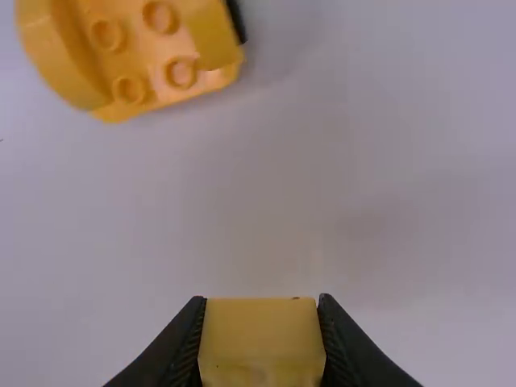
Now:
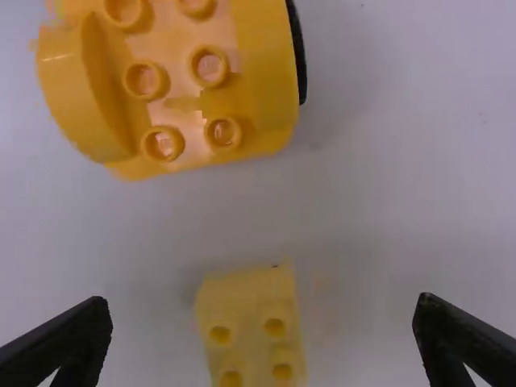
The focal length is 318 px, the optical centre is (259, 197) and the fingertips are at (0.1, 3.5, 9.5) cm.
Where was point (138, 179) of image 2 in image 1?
[117, 121]
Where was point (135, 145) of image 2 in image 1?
[109, 93]
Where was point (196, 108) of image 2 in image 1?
[154, 54]
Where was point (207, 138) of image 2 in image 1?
[167, 80]
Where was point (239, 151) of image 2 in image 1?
[195, 90]
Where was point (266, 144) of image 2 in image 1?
[218, 82]
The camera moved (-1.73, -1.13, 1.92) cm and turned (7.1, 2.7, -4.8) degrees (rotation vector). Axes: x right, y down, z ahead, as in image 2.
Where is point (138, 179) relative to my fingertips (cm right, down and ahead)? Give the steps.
In image 1: (117, 121)
Lens distortion: small
With the camera's turn undone = (117, 121) rotated by (-7.1, -2.7, 4.8) degrees = (108, 148)
Parallax in y = 148 - 179 = -31 px
Pixels from centre = 148 - 197 = -49 px
Depth = (focal length · move down - pixels from centre · move ahead) / parallax = (318 · (-1.13) - (-49) · 1.92) / (-31) = (-359.34 - (-94.08)) / (-31) = -265.26 / (-31) = 8.6 cm
Right of the camera = (x - centre x) · depth / focal length = (138 - 259) · 8.6 / 318 = -3.3 cm
Down from the camera = (y - centre y) · depth / focal length = (179 - 197) · 8.6 / 318 = -0.5 cm
From the fingertips = (right, down, depth) - fingertips = (-3.3, -0.5, 8.6) - (0.1, 3.5, 9.5) = (-3.4, -4.0, -0.9) cm
Between the fingers? no
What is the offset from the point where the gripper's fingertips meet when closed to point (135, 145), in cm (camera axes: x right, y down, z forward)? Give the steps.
In image 1: (109, 93)
Lens distortion: small
With the camera's turn undone = (109, 93) rotated by (-7.1, -2.7, 4.8) degrees = (103, 121)
Parallax in x = 103 - 135 = -32 px
Pixels from centre = 103 - 259 = -156 px
Depth = (focal length · move right - pixels from centre · move ahead) / parallax = (318 · (-1.73) - (-156) · 1.92) / (-32) = (-550.14 - (-299.52)) / (-32) = -250.62 / (-32) = 7.8 cm
Right of the camera = (x - centre x) · depth / focal length = (135 - 259) · 7.8 / 318 = -3.0 cm
Down from the camera = (y - centre y) · depth / focal length = (145 - 197) · 7.8 / 318 = -1.3 cm
From the fingertips = (right, down, depth) - fingertips = (-3.0, -1.3, 7.8) - (0.1, 3.5, 9.5) = (-3.1, -4.8, -1.7) cm
Between the fingers? no
